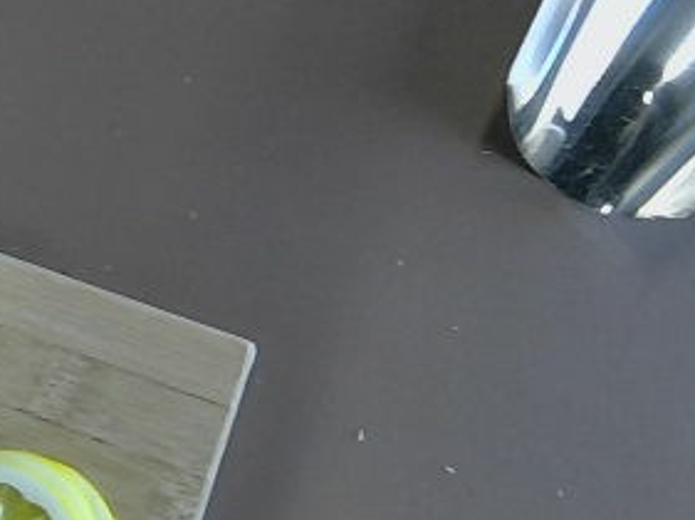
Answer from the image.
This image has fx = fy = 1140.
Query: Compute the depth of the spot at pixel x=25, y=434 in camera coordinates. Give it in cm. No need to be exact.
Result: 35cm
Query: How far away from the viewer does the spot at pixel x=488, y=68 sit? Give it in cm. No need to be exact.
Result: 37cm
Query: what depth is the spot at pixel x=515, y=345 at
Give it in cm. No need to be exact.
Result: 37cm
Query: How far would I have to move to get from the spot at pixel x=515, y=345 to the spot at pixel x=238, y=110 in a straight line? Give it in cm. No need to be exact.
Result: 12cm
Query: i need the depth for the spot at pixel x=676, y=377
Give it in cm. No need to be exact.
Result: 37cm
